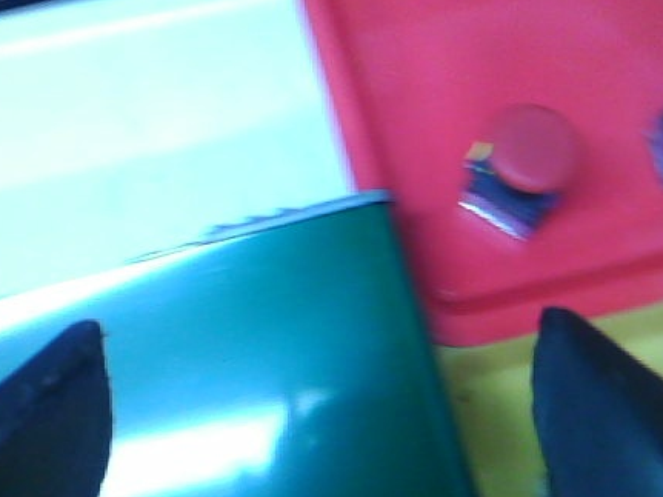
1. width of the red button at pixel <534, 143>? Roughly is fine.
3 cm
2. Depth to the red button at pixel <534, 143>, please. Roughly is fine.
31 cm
